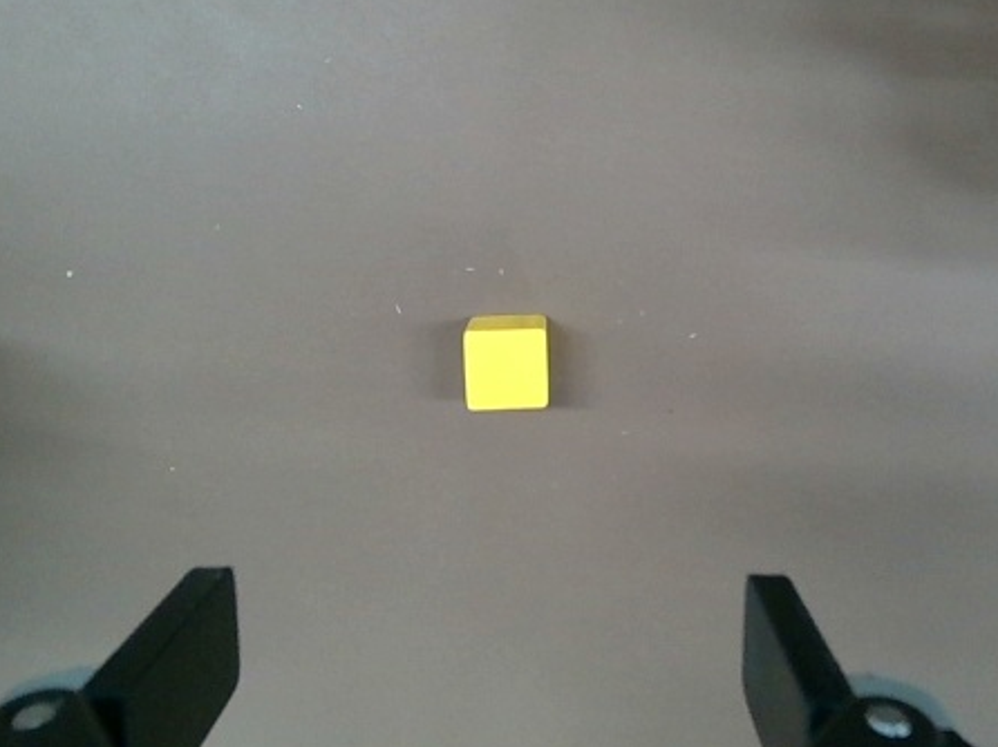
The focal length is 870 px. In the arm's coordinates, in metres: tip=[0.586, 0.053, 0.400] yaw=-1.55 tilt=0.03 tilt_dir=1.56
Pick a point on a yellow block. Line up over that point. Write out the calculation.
Yellow block: pixel (509, 350)
Spot straight below the gripper: (553, 302)
Gap right in the picture ≈ -0.024 m
Gap up in the picture ≈ -0.021 m
Picture right, in the arm's axes = (cos(yaw), sin(yaw)) = (cos(-1.55), sin(-1.55)) = (0.021, -1.000)
Picture up, in the arm's axes = (-sin(yaw), cos(yaw)) = (1.000, 0.021)
Move = gap right · picture right + gap up · picture up = -0.024 · (0.021, -1.000) + (-0.021) · (1.000, 0.021) = (-0.022, 0.024) m
New position = tip + move = (0.586, 0.053) + (-0.022, 0.024) = (0.564, 0.077) m
Distance to move = √((-0.022)² + 0.024²) = 0.033 m
Lined up before the move (within 0.02 m)? 0.033 ≥ 0.02, so no
